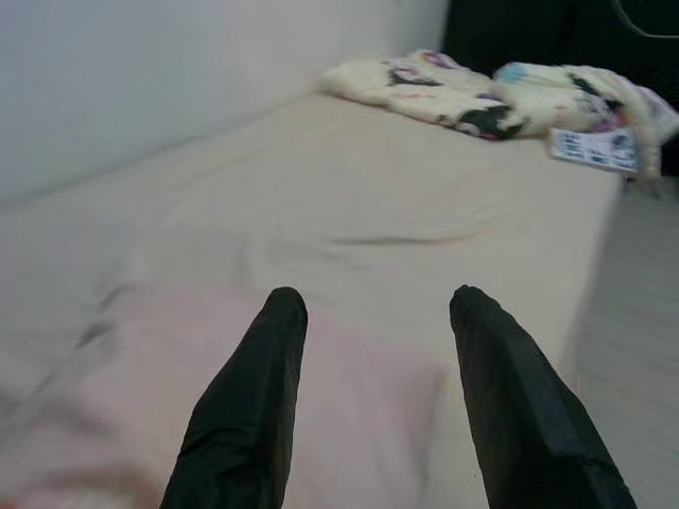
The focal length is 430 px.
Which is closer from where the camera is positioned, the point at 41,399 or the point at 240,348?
the point at 240,348

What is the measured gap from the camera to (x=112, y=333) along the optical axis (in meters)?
0.363

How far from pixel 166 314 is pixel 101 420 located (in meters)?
0.118

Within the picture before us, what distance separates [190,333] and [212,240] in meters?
0.331

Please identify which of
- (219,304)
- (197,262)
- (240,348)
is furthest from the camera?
(197,262)

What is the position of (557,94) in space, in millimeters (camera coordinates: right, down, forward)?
(597, -441, 1200)

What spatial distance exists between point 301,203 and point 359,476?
561mm

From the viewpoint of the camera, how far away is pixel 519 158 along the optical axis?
103.4cm

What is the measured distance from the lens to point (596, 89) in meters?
1.263

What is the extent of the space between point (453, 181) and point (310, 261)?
16.37 inches

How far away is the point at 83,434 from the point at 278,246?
42.4 cm

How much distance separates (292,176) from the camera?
2.833ft

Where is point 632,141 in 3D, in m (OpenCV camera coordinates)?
(0.801, -0.307, 1.189)

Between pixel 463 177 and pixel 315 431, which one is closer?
pixel 315 431

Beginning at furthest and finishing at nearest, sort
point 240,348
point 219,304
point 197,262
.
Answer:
point 197,262
point 219,304
point 240,348

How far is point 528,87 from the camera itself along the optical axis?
124.3 centimetres

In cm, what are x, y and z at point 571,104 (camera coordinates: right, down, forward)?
(62.1, -40.5, 117.3)

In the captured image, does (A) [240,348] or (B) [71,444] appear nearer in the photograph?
(A) [240,348]

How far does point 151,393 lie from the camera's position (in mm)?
310

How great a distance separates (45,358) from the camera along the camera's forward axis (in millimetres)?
477

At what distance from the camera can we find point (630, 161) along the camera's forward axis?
1.077 m

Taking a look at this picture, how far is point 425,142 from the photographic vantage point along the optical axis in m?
1.048

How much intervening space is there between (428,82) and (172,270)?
1.034 meters
